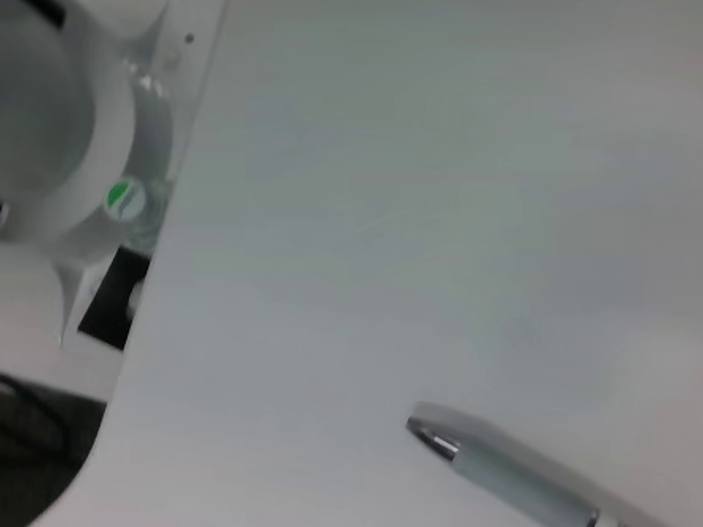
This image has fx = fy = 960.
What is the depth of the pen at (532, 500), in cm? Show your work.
Actual size ≈ 1.1 cm
Edges: (525, 513), (545, 478)
Size in pixels = √((545 − 525)² + (513 − 478)²) = 40 px
Distance = focal length × actual size / size in pixels = 960 × 1.1 / 40 = 26.4 cm
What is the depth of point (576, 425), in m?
0.27
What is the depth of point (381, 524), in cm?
27.5
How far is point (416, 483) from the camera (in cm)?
27.6
